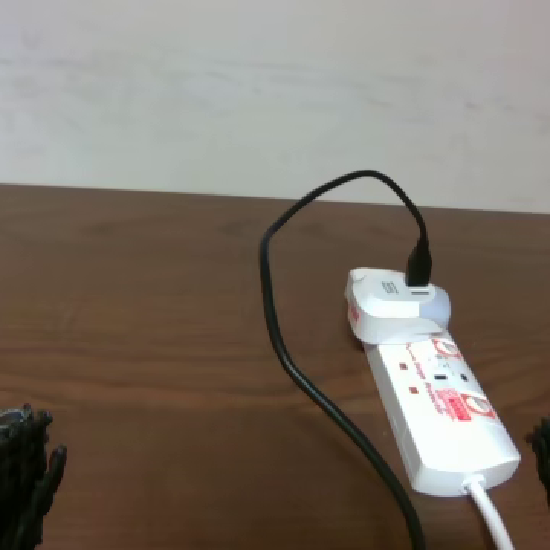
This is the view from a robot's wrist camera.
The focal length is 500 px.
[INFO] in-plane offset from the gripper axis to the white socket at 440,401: Right: 0.10 m; down: 0.13 m
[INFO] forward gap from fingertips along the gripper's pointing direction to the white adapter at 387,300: 0.23 m
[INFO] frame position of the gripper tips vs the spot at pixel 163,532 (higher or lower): Higher
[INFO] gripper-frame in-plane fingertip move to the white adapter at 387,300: Right: 0.07 m; down: 0.09 m
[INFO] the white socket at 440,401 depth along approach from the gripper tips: 0.17 m
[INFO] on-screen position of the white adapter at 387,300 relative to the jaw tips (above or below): Above
